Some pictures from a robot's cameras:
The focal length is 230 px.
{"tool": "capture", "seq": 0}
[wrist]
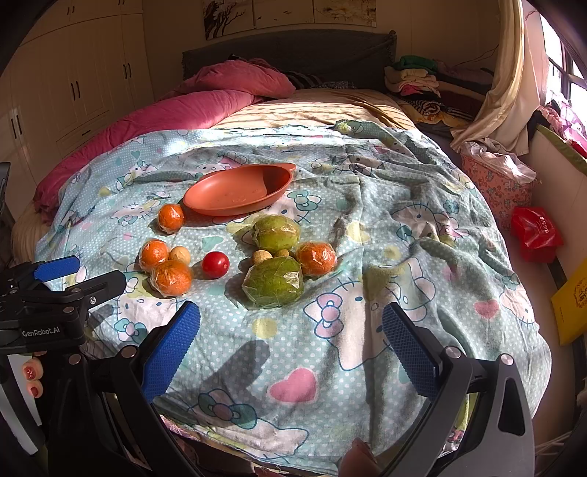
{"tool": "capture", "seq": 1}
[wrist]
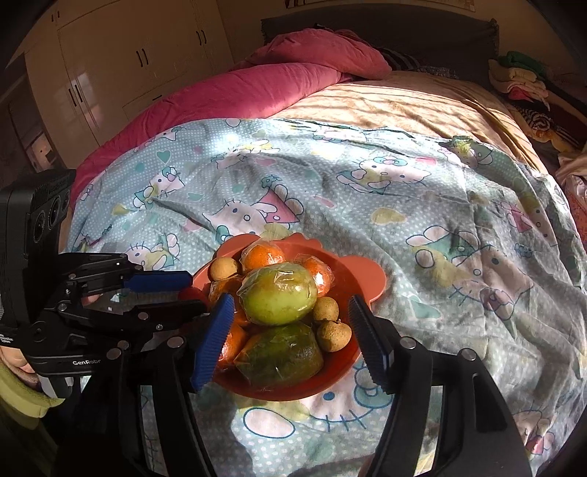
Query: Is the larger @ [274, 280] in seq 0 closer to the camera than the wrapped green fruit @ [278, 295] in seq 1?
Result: no
